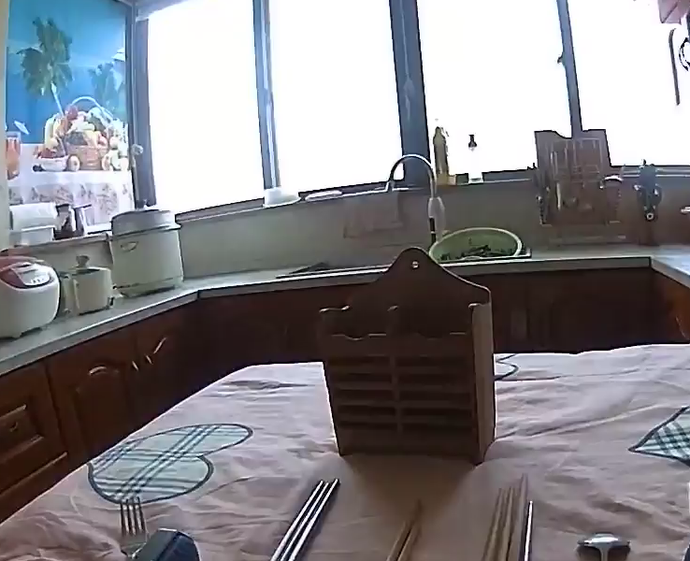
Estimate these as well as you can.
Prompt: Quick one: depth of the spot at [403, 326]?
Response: It's 509 mm away.

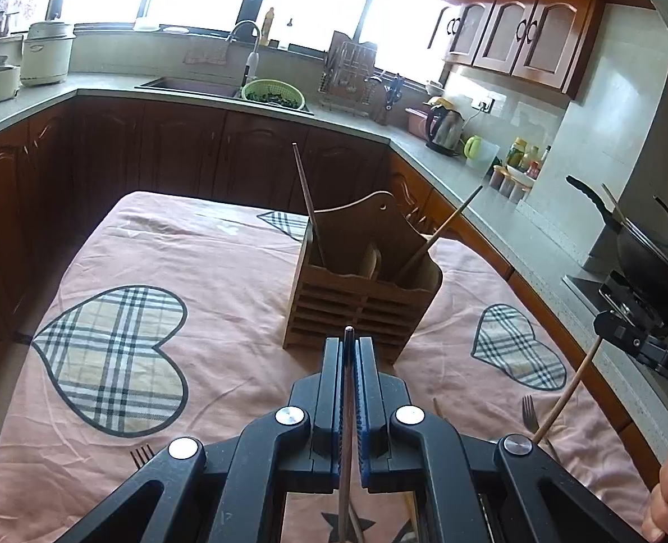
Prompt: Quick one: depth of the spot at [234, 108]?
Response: It's 1249 mm away.

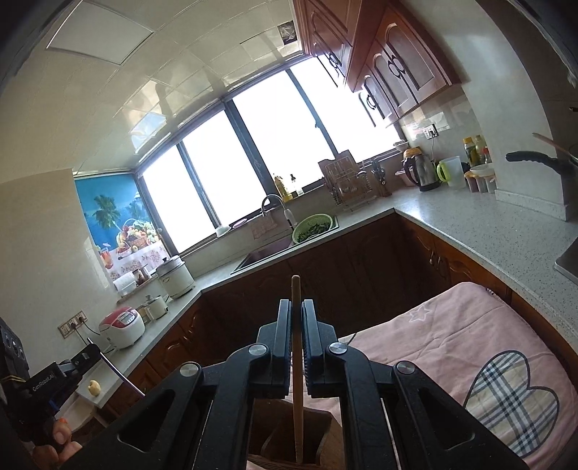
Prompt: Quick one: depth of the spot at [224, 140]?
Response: It's 1891 mm away.

